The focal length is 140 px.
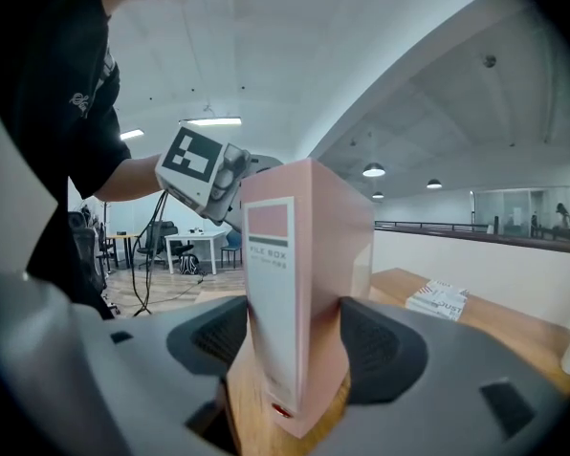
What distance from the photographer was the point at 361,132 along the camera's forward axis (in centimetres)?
299.8

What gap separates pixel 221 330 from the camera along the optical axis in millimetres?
64

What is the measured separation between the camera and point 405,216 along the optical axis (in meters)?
5.05

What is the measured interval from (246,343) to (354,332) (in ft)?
1.07

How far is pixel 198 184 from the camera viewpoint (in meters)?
0.14

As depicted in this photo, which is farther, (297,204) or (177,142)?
(177,142)

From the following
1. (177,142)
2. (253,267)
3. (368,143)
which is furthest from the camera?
(368,143)

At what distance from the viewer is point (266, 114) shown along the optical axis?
283.2 centimetres

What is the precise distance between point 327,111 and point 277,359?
2.24 m

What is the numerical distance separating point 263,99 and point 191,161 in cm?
353.3

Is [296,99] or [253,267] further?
[296,99]

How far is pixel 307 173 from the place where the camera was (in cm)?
6.0

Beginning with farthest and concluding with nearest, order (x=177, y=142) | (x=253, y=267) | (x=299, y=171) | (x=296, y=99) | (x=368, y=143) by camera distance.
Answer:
1. (x=368, y=143)
2. (x=296, y=99)
3. (x=177, y=142)
4. (x=253, y=267)
5. (x=299, y=171)

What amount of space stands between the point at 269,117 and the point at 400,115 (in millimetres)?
3022

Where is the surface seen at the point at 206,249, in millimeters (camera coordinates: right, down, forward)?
(-1970, 549, 3357)

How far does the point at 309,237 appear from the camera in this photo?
6.2cm

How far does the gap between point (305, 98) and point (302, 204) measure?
3.32 meters

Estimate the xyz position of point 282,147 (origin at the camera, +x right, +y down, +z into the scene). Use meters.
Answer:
(-0.082, -2.167, 3.587)

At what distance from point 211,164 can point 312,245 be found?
14.3 cm

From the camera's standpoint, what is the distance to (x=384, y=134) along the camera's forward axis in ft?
9.44

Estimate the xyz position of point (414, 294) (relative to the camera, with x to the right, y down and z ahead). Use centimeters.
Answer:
(43.6, 23.1, 35.7)

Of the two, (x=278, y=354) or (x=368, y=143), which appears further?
(x=368, y=143)

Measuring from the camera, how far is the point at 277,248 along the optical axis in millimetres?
71
